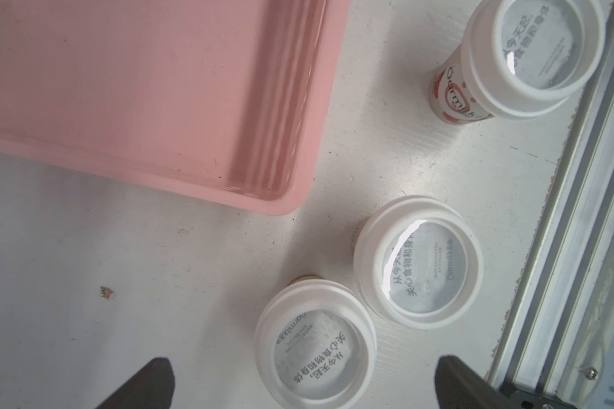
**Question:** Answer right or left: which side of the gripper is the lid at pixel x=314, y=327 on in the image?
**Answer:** Right

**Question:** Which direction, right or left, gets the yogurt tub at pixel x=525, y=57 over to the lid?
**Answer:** Left

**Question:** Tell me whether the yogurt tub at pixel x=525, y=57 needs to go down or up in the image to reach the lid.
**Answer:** Down

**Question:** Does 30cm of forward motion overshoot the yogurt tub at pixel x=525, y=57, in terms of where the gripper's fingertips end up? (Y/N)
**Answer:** Y

